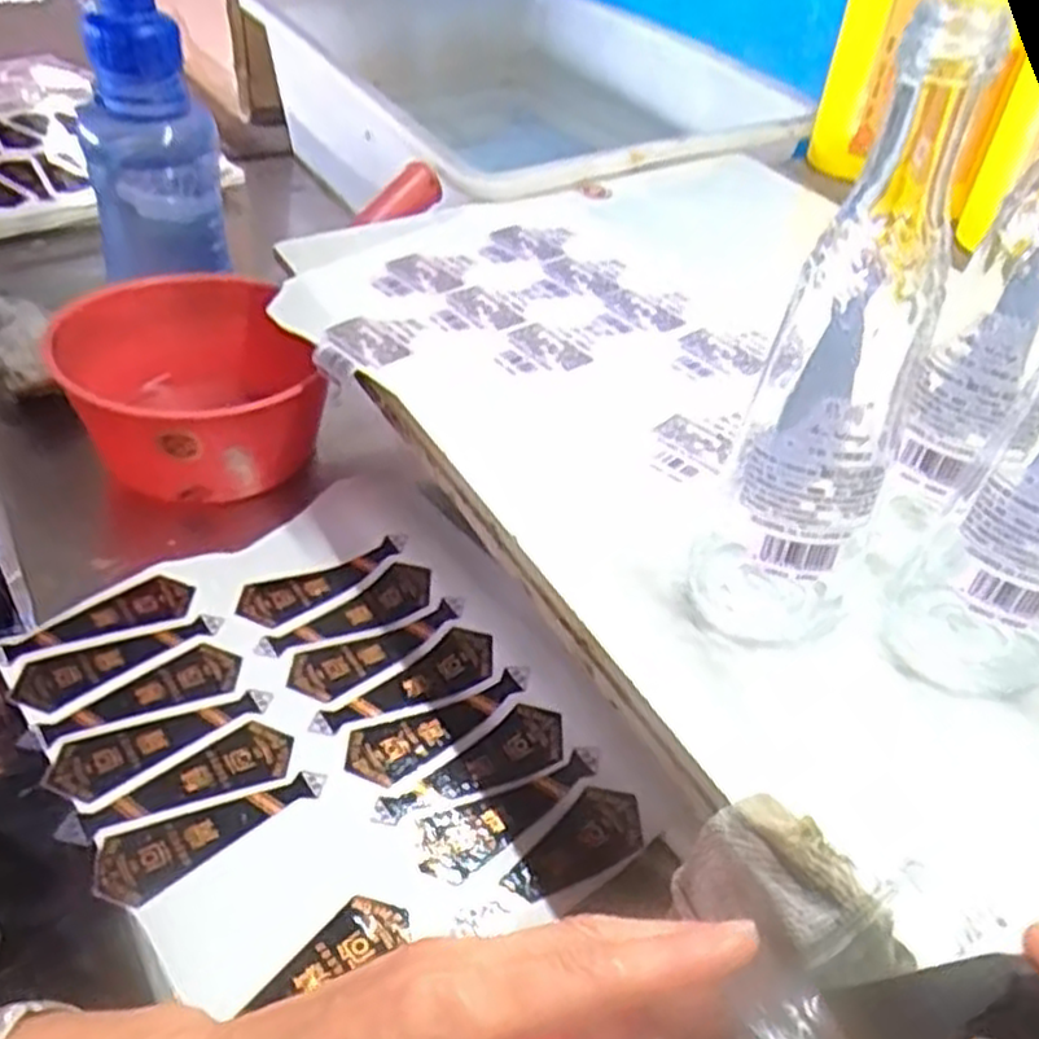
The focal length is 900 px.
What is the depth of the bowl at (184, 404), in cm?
58.7
